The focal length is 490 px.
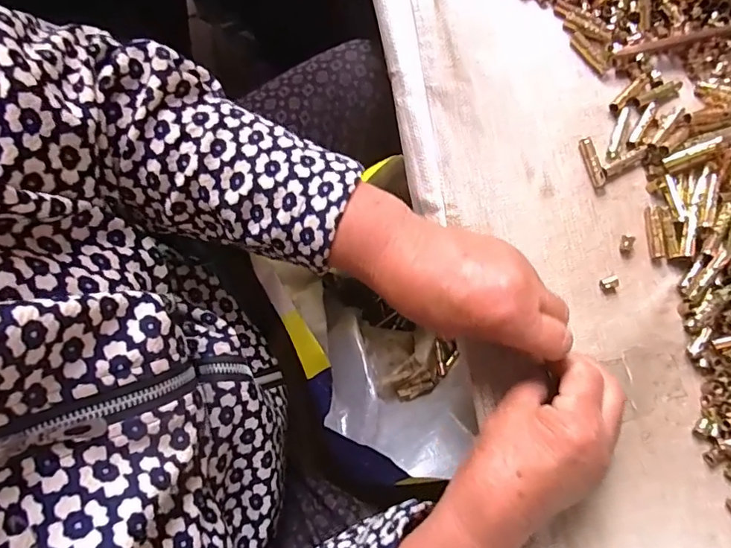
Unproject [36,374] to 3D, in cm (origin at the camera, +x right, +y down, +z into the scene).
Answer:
(-13.6, 4.2, 21.4)

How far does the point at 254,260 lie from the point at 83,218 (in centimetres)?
12.4

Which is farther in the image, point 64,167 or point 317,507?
point 317,507

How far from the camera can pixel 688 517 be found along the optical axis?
308mm

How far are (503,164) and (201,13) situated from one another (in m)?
0.662

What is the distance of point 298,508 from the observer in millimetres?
407

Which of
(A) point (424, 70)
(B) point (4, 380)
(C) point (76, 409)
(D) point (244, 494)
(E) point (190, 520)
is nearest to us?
(B) point (4, 380)

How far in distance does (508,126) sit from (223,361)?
26.8 cm

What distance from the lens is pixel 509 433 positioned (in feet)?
0.891

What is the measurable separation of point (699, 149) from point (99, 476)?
1.379 ft

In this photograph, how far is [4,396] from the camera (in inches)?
8.13

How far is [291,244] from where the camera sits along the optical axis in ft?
0.971

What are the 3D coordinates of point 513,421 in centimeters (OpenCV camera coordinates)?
(8.5, 8.5, 27.5)

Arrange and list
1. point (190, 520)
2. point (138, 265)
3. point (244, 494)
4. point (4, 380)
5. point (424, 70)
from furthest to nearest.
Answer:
point (424, 70)
point (244, 494)
point (138, 265)
point (190, 520)
point (4, 380)

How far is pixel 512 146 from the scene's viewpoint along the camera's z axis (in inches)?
14.47

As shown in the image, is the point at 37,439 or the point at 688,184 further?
the point at 688,184

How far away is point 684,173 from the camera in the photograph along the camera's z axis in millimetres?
355

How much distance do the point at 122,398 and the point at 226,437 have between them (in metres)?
0.091

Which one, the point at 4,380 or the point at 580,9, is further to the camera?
the point at 580,9

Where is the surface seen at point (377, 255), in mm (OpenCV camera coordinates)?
(8, -11, 283)

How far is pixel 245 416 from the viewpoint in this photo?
324 millimetres

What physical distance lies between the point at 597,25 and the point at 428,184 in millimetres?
198

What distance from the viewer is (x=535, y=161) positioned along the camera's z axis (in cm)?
36.5
